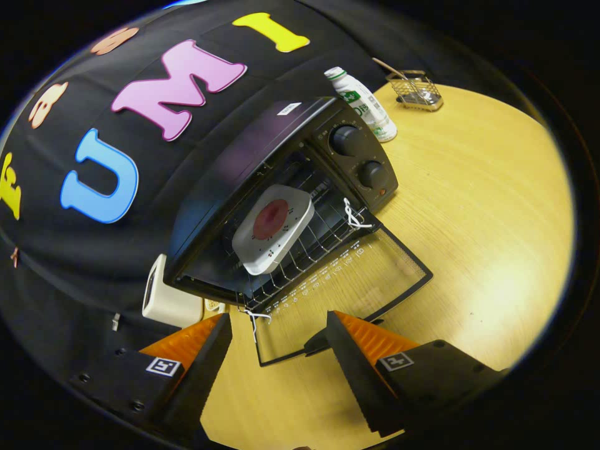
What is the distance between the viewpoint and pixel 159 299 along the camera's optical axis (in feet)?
1.222

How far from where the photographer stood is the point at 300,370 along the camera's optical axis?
0.239m

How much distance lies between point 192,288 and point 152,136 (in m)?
0.523

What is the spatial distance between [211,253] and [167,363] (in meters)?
0.288

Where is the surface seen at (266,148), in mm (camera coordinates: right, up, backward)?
(-32, 90, -193)

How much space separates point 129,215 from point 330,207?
0.632 metres

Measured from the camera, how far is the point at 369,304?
0.798ft

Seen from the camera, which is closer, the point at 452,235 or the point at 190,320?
the point at 452,235

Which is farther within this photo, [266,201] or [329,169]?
[266,201]

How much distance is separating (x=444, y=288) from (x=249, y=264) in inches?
10.73

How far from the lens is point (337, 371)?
8.21 inches

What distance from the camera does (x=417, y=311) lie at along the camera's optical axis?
19.8 centimetres

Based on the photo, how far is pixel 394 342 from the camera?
90 mm

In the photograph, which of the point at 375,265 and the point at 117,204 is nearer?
the point at 375,265

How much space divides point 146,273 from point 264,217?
0.646 m

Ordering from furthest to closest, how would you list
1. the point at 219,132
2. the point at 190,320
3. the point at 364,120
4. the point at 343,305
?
the point at 219,132, the point at 190,320, the point at 364,120, the point at 343,305

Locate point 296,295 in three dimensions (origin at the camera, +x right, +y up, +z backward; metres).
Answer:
(-0.004, -0.137, -0.327)

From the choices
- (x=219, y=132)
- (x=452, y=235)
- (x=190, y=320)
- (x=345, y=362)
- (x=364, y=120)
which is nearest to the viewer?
(x=345, y=362)

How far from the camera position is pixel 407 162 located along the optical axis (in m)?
0.314

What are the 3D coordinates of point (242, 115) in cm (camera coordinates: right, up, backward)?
(-16.2, 37.6, -51.3)

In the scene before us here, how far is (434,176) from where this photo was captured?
266mm

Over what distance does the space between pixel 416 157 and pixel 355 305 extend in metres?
0.298

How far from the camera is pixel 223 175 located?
245 millimetres
